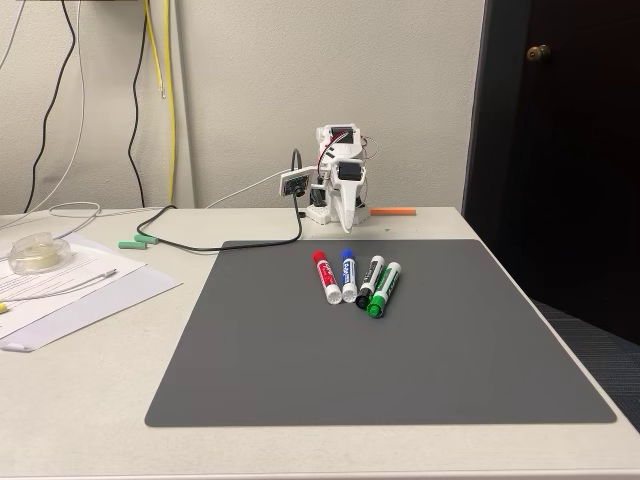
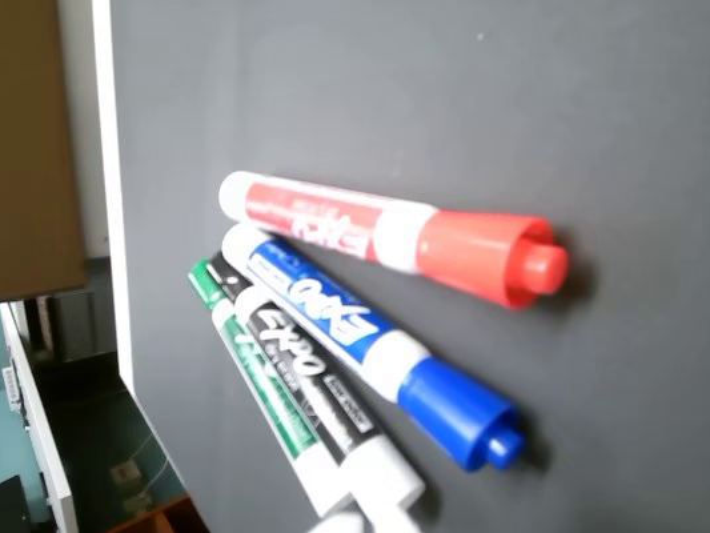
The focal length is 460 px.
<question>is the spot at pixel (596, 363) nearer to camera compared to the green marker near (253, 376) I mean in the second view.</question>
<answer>yep</answer>
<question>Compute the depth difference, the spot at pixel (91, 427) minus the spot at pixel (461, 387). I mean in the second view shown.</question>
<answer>57.2 in</answer>
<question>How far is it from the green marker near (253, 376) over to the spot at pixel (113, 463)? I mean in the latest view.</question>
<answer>62.3 in</answer>
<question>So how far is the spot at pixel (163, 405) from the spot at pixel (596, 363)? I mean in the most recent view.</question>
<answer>12.3 in</answer>
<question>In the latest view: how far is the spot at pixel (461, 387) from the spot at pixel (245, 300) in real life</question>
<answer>3.5 in</answer>
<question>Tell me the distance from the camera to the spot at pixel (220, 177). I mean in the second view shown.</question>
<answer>7.5 in</answer>
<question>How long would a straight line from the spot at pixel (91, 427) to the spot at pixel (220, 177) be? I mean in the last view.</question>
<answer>67.3 in</answer>
